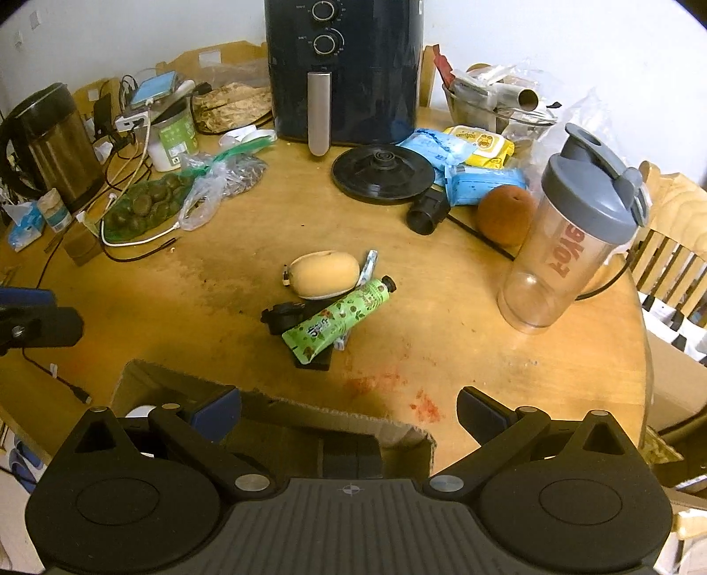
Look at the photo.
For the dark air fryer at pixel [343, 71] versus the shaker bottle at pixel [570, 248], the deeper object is the dark air fryer.
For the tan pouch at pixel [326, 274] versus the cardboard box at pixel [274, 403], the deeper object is the tan pouch.
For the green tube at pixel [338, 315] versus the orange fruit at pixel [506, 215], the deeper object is the orange fruit.
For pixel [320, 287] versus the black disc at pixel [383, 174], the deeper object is the black disc at pixel [383, 174].
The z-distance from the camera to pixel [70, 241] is 35.1cm.
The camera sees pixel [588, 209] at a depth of 18.1cm.
